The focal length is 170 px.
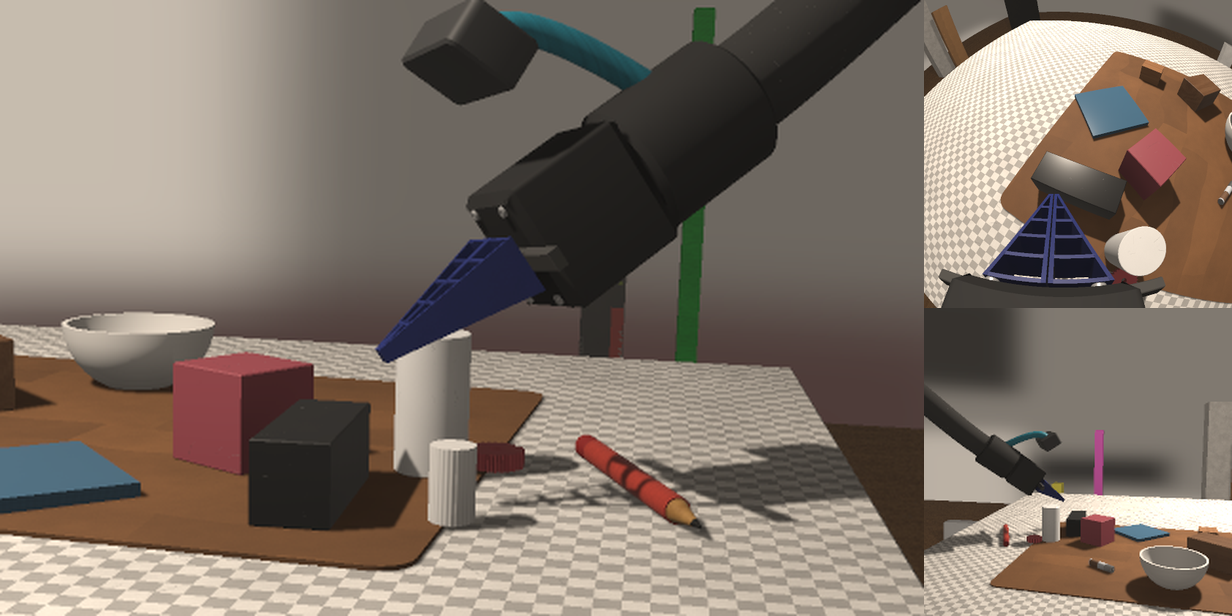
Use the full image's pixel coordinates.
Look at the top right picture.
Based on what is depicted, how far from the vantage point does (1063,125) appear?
9.17 inches

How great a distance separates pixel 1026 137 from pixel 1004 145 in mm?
34

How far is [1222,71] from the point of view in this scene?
34.8 centimetres

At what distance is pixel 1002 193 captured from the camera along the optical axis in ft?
0.608

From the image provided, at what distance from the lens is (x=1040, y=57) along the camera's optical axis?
344 millimetres

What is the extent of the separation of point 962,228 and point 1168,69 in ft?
1.564

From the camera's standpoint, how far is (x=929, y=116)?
0.266m

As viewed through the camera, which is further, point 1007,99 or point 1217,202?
point 1007,99

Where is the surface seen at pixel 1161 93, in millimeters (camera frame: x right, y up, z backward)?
(154, 108, -270)

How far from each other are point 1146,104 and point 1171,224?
0.185 m

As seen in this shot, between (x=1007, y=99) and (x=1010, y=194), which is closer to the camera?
(x=1010, y=194)

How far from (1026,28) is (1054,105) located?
0.479 meters

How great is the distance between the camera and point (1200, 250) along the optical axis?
14.1 cm

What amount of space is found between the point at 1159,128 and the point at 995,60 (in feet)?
1.362

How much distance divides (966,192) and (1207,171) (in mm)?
331

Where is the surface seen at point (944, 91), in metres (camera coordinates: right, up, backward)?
(-0.335, 0.155, -0.308)

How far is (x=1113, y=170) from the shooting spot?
19.7cm

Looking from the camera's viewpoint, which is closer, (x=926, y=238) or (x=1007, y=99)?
(x=926, y=238)

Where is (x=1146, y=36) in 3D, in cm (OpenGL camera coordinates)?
(23.3, 38.0, -42.8)

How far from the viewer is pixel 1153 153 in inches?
6.05

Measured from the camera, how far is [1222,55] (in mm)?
805
